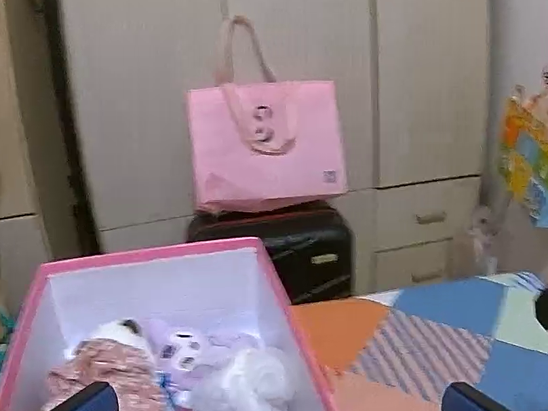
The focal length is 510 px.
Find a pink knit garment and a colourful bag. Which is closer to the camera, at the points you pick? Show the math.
Pink knit garment: at (112, 363), depth ~ 33.0 cm
Colourful bag: at (266, 142), depth ~ 103.2 cm
Depths: 33.0 < 103.2
Closer to the camera: pink knit garment
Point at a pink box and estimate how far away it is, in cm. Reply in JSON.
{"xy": [209, 286], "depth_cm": 47.4}
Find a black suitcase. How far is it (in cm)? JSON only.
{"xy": [308, 240], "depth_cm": 103.6}
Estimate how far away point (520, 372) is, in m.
0.436
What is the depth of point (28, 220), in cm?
119.4
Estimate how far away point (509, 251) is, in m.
1.297
